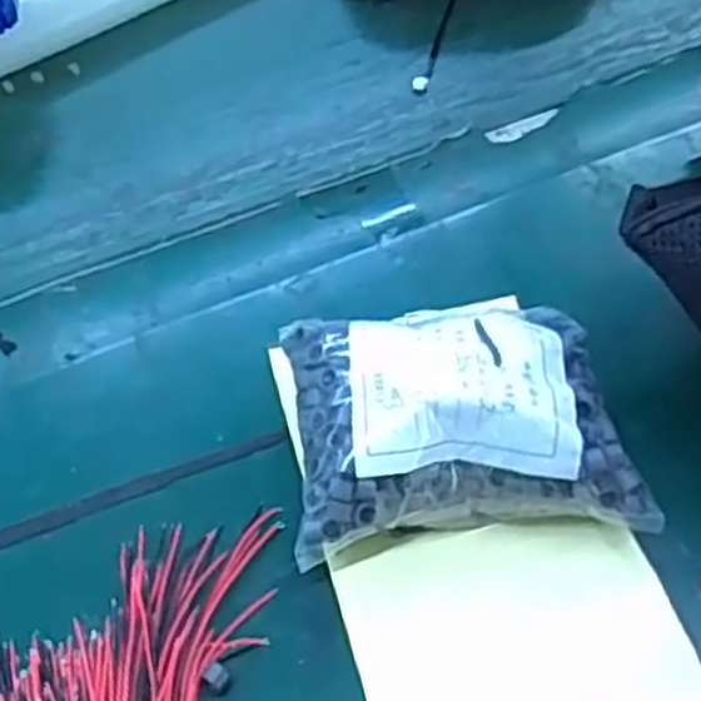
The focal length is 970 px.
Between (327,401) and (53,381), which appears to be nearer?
(327,401)

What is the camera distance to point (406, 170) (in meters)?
0.522

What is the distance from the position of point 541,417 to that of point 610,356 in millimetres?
90

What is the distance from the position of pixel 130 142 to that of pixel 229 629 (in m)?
0.299

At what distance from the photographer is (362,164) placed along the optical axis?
0.526 meters

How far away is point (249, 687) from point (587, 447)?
155 mm

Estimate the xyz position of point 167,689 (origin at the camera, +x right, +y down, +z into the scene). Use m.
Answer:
(-0.066, 0.122, 0.345)

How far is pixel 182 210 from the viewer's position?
507 mm

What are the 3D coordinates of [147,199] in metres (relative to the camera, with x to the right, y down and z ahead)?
(-0.109, -0.081, 0.515)

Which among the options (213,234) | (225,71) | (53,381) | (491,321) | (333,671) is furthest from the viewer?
(225,71)

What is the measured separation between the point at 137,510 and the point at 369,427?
108mm

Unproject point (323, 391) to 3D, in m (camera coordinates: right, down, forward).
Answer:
(-0.011, 0.016, 0.385)

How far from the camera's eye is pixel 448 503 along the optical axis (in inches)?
14.97

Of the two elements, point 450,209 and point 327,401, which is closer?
point 327,401

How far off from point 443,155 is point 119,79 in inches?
8.08

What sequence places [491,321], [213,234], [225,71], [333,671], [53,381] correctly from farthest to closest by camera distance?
[225,71] → [213,234] → [53,381] → [491,321] → [333,671]

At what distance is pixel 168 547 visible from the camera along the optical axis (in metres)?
0.387

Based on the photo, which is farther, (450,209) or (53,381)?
(450,209)

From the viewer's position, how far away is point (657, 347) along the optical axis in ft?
1.423

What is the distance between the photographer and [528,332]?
392mm

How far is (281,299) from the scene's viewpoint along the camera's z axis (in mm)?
464

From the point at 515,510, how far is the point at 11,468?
8.34 inches

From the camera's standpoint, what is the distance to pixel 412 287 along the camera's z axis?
47.0 cm
